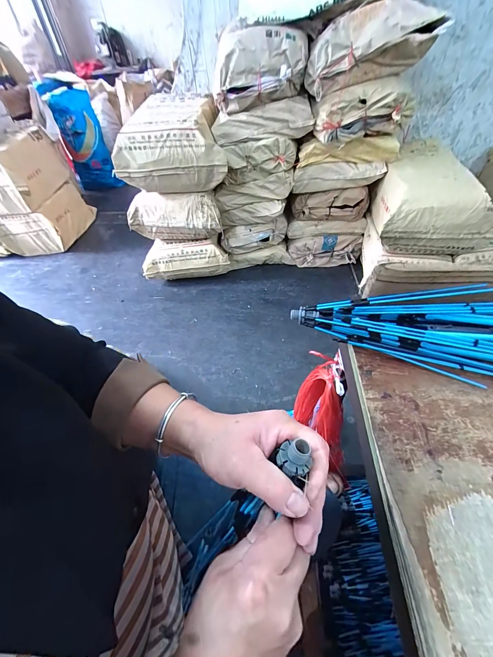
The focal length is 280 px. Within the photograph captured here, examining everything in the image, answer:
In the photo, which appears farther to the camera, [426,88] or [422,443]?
[426,88]

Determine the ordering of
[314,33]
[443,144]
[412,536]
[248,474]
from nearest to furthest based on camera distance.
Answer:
[248,474] < [412,536] < [314,33] < [443,144]

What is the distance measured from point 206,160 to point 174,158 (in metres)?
0.154

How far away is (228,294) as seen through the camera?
1.710 metres

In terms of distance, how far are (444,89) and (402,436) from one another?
6.544 ft

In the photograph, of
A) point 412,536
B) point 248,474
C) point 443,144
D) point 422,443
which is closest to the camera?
point 248,474

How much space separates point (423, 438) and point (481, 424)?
67 mm

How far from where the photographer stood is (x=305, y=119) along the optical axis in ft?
4.259

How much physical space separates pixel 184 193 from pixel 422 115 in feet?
4.683

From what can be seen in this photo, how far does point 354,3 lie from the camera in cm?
107.7

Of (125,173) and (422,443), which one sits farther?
(125,173)

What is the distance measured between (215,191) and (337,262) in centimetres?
88.7

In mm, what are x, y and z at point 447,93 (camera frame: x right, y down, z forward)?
(1064, -1248, 1476)

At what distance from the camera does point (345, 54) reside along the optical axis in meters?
1.122

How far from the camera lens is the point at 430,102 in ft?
4.984

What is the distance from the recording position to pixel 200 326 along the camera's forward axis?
1.567 metres

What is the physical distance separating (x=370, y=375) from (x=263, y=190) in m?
1.474

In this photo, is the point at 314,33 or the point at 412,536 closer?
the point at 412,536

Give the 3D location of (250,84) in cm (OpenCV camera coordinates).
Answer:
(1.6, -107.1, 122.0)

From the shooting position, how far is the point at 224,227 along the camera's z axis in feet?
5.737

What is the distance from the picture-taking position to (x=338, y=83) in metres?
1.192

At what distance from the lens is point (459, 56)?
1391 mm

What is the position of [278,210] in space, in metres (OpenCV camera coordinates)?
(0.184, -0.680, 1.598)
